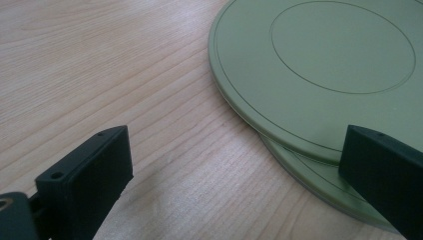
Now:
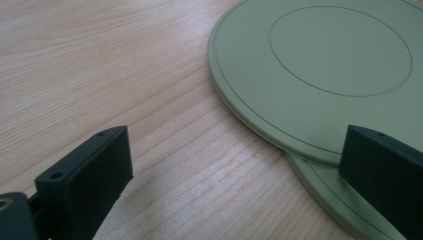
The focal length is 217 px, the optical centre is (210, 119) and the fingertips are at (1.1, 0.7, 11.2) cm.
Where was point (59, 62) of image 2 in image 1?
[43, 50]
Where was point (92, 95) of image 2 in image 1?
[74, 78]
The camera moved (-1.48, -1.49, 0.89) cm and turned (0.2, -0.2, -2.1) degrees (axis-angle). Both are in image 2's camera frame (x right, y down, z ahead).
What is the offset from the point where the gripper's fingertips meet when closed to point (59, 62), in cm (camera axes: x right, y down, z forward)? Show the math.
In image 1: (43, 50)
Lens distortion: small
With the camera's turn undone = (43, 50) rotated by (-0.2, 0.2, 2.1) degrees = (47, 45)
Shift in y = 45 - 62 = -17 px
Pixels from centre = 45 - 119 = -74 px
Depth = (focal length × move down - pixels from centre × move ahead) / shift = (217 × (-1.49) - (-74) × 0.89) / (-17) = (-323.33 - (-65.86)) / (-17) = -257.47 / (-17) = 15.1 cm
Right of the camera ≈ -10.7 cm
Down from the camera ≈ -4.0 cm
Offset = (right, down, depth) - fingertips = (-10.7, -4.0, 15.1) - (1.1, 0.7, 11.2) = (-11.8, -4.7, 3.9) cm
Between the fingers? no
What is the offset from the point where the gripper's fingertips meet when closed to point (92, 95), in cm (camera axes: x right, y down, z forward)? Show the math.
In image 1: (74, 78)
Lens distortion: small
With the camera's turn undone = (74, 78) rotated by (-0.2, 0.2, 2.1) degrees = (77, 74)
Shift in y = 74 - 95 = -21 px
Pixels from centre = 74 - 119 = -45 px
Depth = (focal length × move down - pixels from centre × move ahead) / shift = (217 × (-1.49) - (-45) × 0.89) / (-21) = (-323.33 - (-40.05)) / (-21) = -283.28 / (-21) = 13.5 cm
Right of the camera = (x - centre x) × depth / focal length = (92 - 210) × 13.5 / 217 = -7.3 cm
Down from the camera = (y - centre y) × depth / focal length = (95 - 119) × 13.5 / 217 = -1.5 cm
Offset = (right, down, depth) - fingertips = (-7.3, -1.5, 13.5) - (1.1, 0.7, 11.2) = (-8.4, -2.2, 2.3) cm
Between the fingers? no
